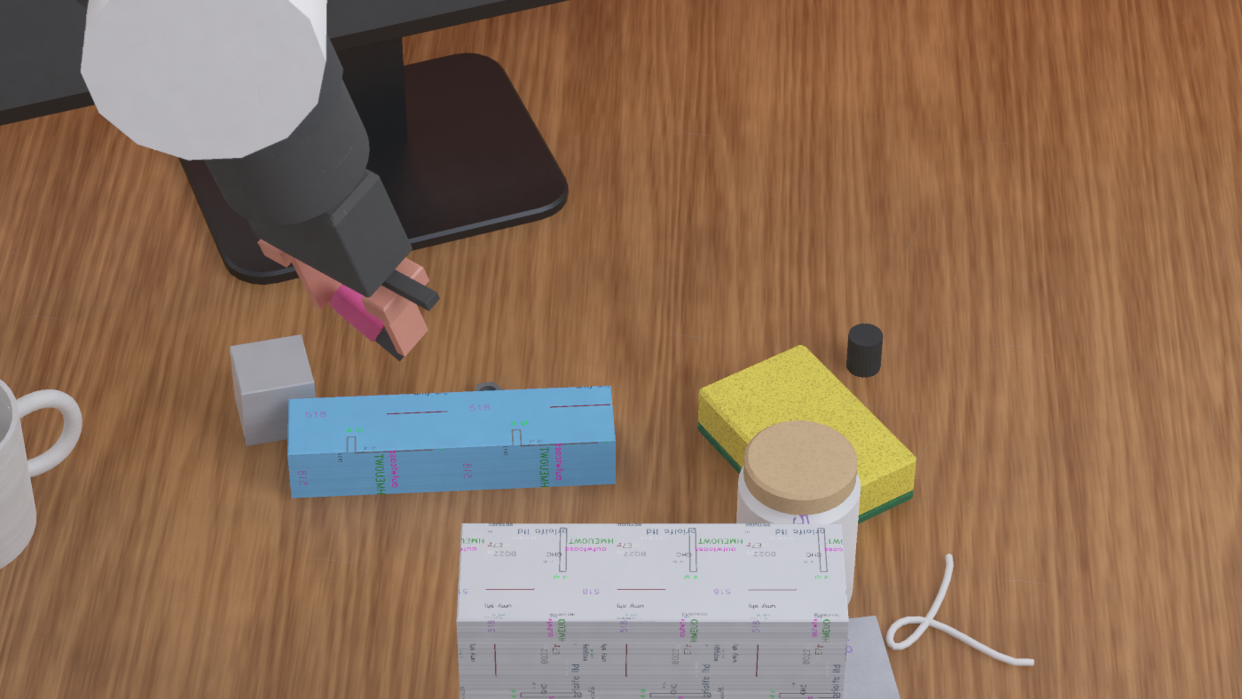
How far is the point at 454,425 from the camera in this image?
1761 millimetres

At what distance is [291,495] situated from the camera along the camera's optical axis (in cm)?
176.6

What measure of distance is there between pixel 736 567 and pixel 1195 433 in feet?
1.522

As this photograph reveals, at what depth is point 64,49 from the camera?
6.014ft

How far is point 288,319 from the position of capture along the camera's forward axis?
1.878 metres

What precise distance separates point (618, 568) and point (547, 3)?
592mm

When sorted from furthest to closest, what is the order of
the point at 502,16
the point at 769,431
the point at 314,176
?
1. the point at 502,16
2. the point at 769,431
3. the point at 314,176

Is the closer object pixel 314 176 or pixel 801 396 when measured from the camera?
pixel 314 176

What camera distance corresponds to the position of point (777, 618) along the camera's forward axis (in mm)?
1418

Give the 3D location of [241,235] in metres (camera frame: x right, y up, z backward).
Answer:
(-0.231, 0.069, -1.920)

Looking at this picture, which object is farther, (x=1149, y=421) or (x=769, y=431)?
(x=1149, y=421)

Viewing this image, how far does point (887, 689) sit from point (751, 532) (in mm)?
210

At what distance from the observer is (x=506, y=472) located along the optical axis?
1.765 metres

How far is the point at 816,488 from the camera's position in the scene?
1.629 meters

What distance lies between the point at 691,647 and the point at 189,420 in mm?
486

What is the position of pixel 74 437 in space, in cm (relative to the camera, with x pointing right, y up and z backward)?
(-30.4, -4.9, -175.5)

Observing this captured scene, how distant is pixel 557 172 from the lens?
1.965 meters
